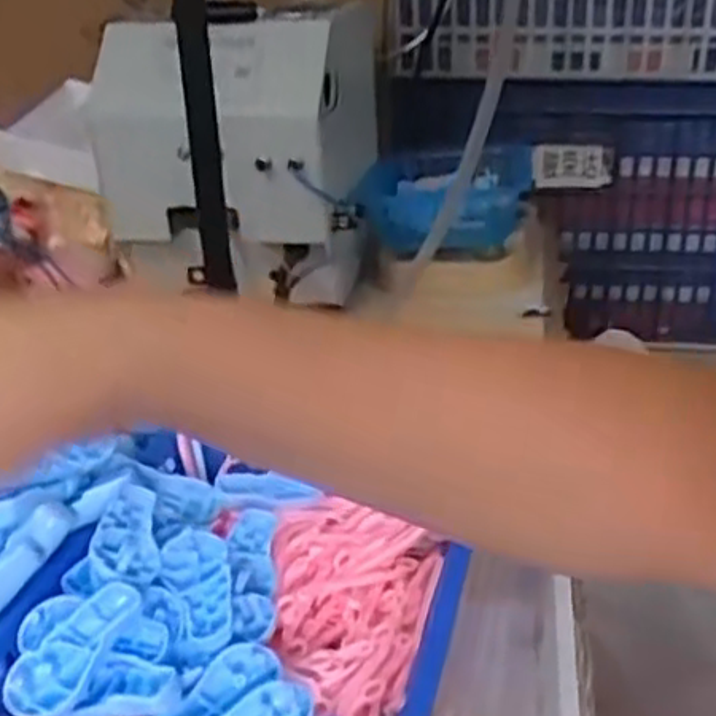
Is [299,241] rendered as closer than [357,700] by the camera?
No

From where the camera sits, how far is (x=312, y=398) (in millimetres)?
273

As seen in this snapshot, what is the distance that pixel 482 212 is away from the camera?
989 mm

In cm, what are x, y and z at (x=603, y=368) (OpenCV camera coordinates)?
(8.1, 0.3, 30.4)

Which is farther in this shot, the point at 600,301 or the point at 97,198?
the point at 600,301

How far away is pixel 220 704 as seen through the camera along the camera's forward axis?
0.421m

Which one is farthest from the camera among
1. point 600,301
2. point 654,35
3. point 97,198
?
point 600,301

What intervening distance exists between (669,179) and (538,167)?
19.8 centimetres

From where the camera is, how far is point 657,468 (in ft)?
0.981

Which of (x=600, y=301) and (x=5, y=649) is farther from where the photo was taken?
(x=600, y=301)

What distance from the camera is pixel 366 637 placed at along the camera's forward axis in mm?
473

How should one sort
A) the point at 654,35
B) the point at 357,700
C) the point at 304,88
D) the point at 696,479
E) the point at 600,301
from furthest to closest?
1. the point at 600,301
2. the point at 654,35
3. the point at 304,88
4. the point at 357,700
5. the point at 696,479

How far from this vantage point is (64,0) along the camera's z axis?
1195mm

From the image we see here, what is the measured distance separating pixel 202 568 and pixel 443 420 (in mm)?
238

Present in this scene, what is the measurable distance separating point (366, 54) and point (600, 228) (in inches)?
20.92

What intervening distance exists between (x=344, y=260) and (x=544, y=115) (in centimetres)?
57.3

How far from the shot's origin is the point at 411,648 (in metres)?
0.462

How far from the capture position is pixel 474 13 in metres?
1.383

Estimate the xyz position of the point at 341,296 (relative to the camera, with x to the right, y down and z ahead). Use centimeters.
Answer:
(-1.6, -6.2, 96.0)

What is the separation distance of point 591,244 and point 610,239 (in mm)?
30

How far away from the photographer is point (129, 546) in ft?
1.562

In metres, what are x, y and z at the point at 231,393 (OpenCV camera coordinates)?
(-0.036, 0.010, 0.273)

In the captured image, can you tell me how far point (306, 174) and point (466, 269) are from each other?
0.218 meters
